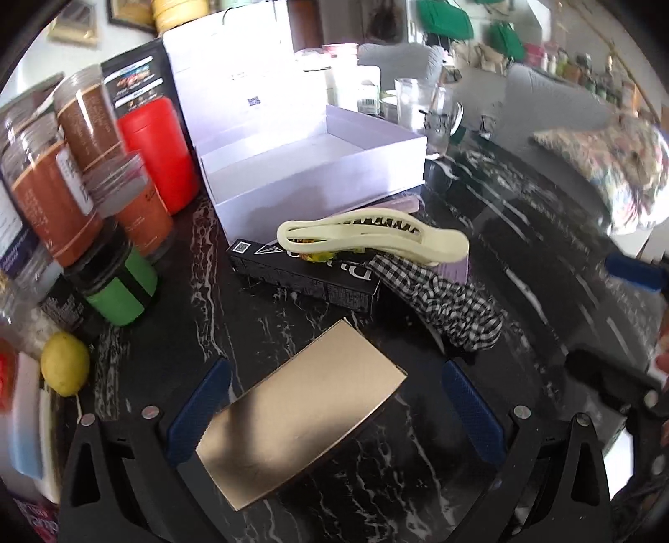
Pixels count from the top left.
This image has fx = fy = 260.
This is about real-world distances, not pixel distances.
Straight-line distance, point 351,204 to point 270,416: 0.20 m.
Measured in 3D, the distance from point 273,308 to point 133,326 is 0.14 m.
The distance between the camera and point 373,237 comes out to 0.13 m.
